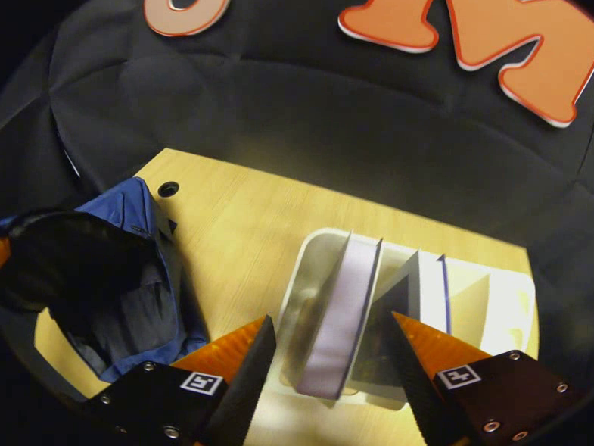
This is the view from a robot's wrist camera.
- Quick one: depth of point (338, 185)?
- approx. 54.9 cm
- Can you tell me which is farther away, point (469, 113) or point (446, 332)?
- point (469, 113)
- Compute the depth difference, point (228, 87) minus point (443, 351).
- approx. 27.1 cm
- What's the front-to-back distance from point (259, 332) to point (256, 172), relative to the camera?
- approx. 47.6 cm
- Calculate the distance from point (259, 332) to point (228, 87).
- approx. 42.4 cm
